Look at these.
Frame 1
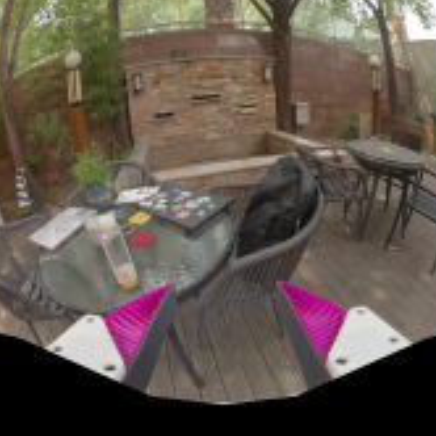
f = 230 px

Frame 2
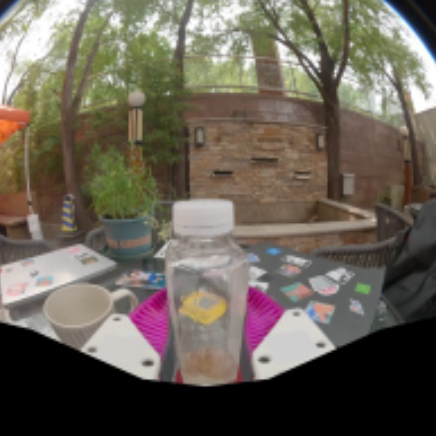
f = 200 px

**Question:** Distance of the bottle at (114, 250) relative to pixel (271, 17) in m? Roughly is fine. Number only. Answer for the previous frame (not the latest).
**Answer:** 4.3

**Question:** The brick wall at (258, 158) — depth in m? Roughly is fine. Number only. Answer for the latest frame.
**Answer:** 3.1

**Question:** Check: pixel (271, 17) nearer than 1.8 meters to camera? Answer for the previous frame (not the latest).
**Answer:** no

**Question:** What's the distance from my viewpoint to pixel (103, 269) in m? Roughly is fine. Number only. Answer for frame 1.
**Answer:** 0.6

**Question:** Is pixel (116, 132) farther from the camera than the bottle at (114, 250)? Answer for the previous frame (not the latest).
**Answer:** yes

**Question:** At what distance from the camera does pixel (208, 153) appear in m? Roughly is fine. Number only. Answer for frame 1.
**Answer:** 3.7

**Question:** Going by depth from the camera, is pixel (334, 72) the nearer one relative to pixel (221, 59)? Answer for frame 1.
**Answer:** no

